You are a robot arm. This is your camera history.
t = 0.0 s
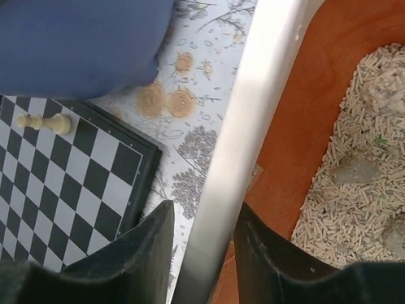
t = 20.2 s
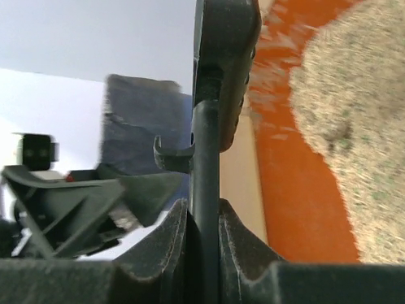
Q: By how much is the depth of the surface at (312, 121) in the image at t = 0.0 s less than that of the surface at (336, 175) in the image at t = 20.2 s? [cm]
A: 14.8 centimeters
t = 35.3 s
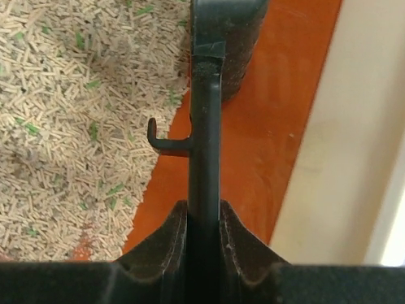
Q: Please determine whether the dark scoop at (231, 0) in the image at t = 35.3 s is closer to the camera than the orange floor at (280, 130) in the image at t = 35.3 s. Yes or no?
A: yes
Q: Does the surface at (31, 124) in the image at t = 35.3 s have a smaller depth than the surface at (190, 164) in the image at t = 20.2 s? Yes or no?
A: no
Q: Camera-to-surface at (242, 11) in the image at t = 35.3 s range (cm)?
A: 11.0 centimeters
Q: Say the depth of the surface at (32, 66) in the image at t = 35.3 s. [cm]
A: 15.9 centimeters
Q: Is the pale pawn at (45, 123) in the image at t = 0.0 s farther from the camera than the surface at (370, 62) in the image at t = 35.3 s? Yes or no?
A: yes
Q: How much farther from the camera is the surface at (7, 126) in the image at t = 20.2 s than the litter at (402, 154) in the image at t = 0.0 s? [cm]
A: 66.4 centimeters
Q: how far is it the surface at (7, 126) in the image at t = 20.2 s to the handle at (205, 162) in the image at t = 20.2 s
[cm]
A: 90.1 centimeters
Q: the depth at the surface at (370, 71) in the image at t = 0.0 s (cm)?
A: 21.3 centimeters
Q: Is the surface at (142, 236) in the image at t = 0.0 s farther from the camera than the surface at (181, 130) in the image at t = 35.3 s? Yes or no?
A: no
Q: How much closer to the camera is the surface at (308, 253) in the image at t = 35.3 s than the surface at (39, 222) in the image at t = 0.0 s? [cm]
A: 28.5 centimeters
